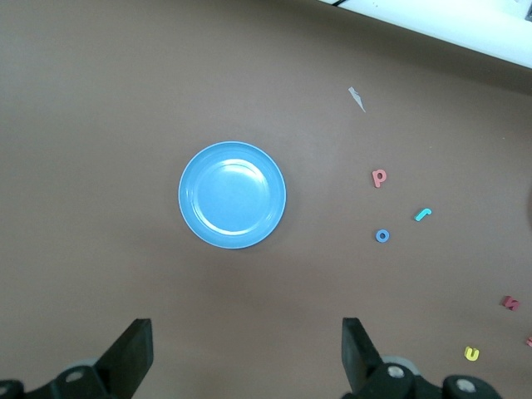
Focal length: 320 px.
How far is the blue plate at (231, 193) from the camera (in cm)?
58.9
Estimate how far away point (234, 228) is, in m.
0.614
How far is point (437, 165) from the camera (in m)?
0.615
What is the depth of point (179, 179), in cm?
61.3
